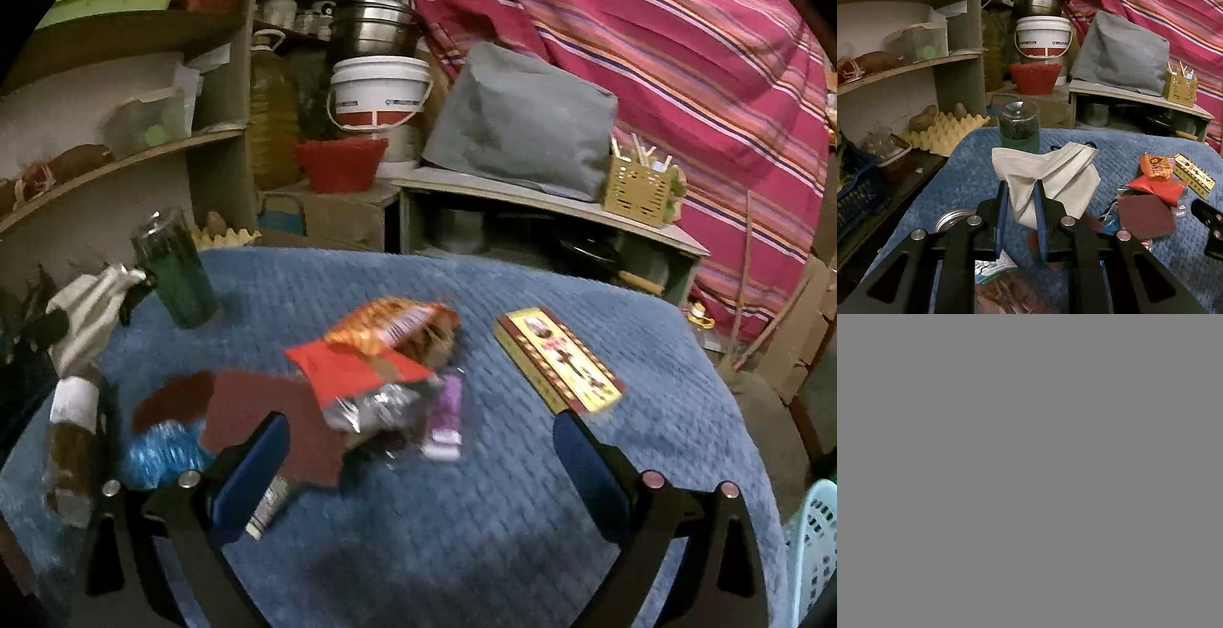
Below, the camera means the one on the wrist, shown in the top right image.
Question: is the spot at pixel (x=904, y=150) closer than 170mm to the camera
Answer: No.

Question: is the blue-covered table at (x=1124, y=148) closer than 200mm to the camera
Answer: No.

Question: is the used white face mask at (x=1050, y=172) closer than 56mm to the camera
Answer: No.

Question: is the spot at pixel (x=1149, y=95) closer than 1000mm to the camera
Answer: Yes.

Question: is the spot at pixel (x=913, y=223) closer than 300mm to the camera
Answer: Yes.

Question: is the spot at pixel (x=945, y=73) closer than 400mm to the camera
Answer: No.

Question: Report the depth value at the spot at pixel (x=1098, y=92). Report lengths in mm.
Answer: 679mm.

